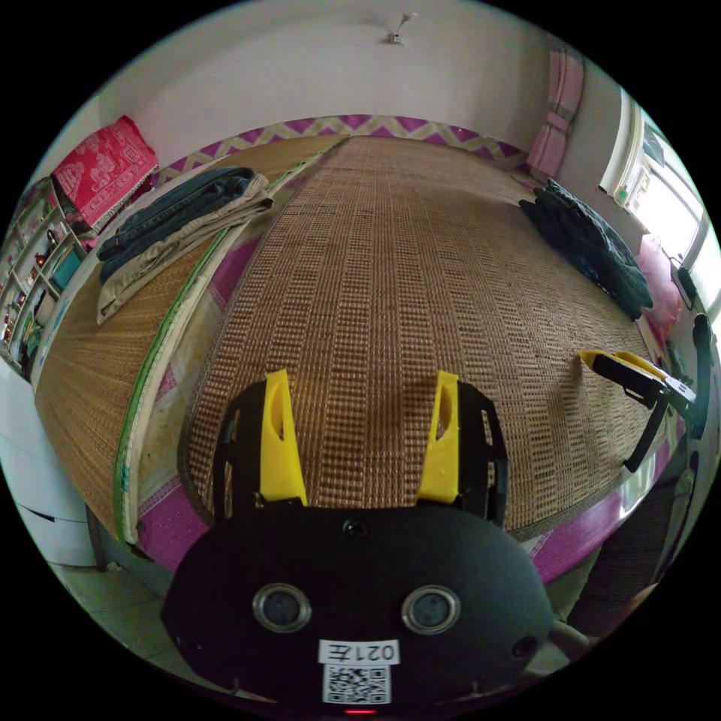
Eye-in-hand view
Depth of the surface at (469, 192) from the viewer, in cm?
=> 46.3 centimetres from the camera.
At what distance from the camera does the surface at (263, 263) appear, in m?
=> It's roughly 0.271 metres from the lens.
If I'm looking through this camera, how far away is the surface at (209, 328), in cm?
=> 24.1 centimetres or so.
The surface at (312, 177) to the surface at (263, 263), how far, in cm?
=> My estimate is 41.8 centimetres.
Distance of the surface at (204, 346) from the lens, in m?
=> Depth: 0.228 metres.
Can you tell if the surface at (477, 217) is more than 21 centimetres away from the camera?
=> yes
